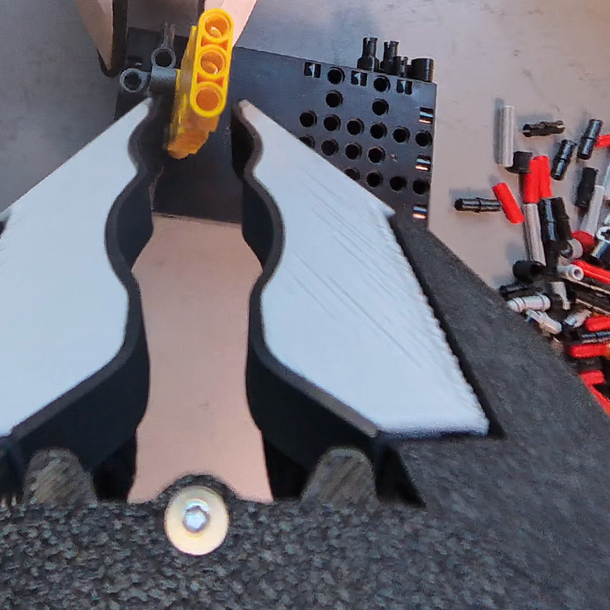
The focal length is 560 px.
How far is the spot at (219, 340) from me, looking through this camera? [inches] approximately 7.7 inches
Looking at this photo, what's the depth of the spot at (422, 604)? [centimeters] approximately 5.7 centimeters
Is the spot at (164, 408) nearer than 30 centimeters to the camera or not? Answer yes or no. yes
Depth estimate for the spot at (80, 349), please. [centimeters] approximately 7.2 centimeters
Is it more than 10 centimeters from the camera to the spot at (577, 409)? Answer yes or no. no
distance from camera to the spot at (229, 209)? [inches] approximately 6.6 inches
